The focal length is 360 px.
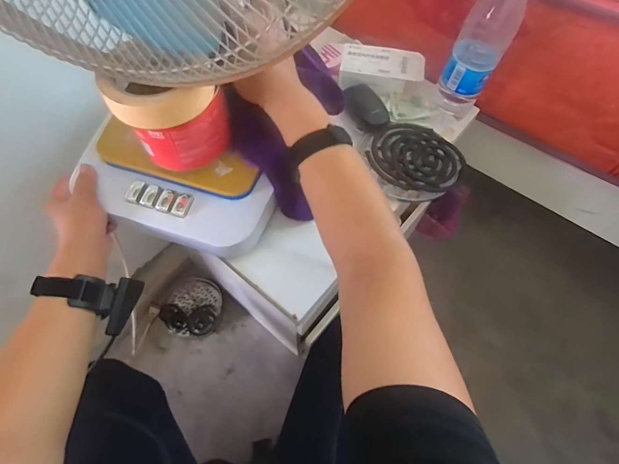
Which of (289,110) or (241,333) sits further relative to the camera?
(241,333)

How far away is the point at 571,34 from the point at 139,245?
89.7cm

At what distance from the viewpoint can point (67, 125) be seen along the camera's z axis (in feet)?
2.082

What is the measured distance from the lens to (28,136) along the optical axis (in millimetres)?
592

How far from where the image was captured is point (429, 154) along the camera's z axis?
52.0 centimetres

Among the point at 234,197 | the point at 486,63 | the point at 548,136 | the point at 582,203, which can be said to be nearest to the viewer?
the point at 234,197

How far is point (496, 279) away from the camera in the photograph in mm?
833

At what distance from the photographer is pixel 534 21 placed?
1.674ft

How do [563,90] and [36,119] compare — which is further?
[36,119]

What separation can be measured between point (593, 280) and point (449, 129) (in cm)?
40.4

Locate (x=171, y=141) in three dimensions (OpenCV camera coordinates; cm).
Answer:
(-14.2, -9.3, 37.3)

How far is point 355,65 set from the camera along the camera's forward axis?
58.6cm

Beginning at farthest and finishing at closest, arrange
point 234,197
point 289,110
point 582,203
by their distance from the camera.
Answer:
point 582,203 > point 234,197 > point 289,110

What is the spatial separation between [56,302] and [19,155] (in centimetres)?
36.1

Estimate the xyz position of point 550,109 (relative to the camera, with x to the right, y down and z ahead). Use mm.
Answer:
(367, -186, 552)

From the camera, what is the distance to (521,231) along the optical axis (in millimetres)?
804

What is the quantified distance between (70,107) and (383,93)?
1.742 feet

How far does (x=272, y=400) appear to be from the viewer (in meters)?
0.865

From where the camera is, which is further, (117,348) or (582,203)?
(117,348)

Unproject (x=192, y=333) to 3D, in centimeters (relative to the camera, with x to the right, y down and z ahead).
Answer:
(-27.5, 23.8, 85.0)

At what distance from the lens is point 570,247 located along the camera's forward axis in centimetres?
72.0

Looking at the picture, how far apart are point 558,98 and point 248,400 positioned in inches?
32.95

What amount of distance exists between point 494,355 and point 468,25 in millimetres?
703
